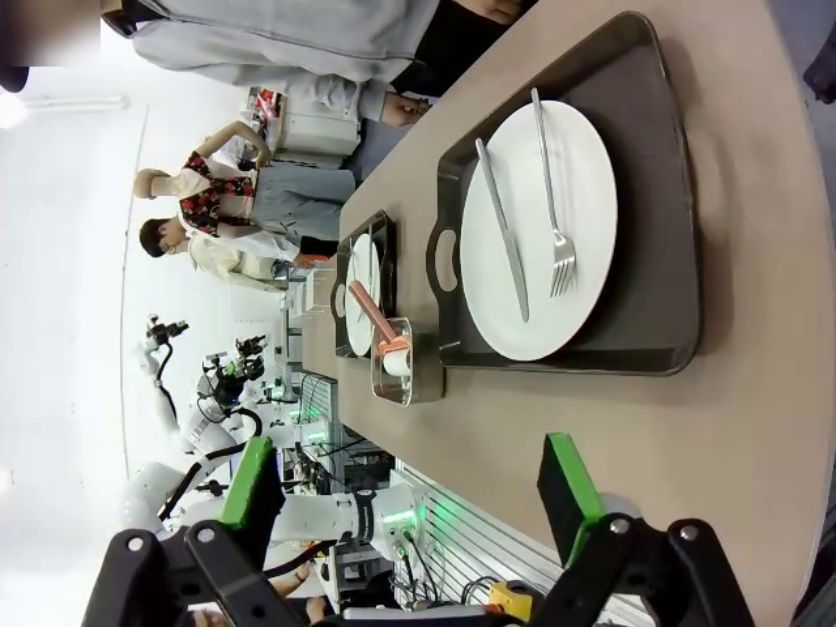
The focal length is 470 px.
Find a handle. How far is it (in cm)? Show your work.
Position in the image: (355, 286)
Endpoints: (352, 283), (393, 340)
Apparent size = √((393 − 352)² + (340 − 283)²) = 70 px
True size ≈ 10.9 cm
Distance = focal length × true size / apparent size = 470 × 10.9 / 70 = 73.2 cm
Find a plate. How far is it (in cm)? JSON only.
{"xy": [579, 160], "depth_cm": 39.0}
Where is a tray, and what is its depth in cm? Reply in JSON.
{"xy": [643, 325], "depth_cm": 34.1}
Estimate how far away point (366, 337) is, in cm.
96.1
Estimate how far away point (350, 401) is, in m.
1.13
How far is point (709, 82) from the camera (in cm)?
27.1
